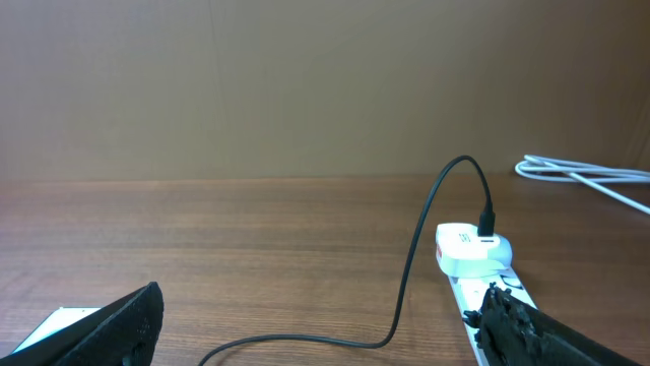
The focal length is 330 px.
1. Find the depth of the surface at column 281, row 59. Reply in plain English.
The z-distance from the camera to the surface at column 281, row 59 is 56.1 centimetres.
2. Say which is nearer to the lens: the surface at column 590, row 210 or the surface at column 41, row 315. Reply in plain English.
Between the surface at column 590, row 210 and the surface at column 41, row 315, the lens is nearest to the surface at column 41, row 315.
3. distance camera the surface at column 412, row 196
Reply in plain English.
The surface at column 412, row 196 lies at roughly 54.5 centimetres from the camera.
4. Give me the depth of the surface at column 304, row 263. Reply in plain English.
The surface at column 304, row 263 is at a depth of 40.2 centimetres.
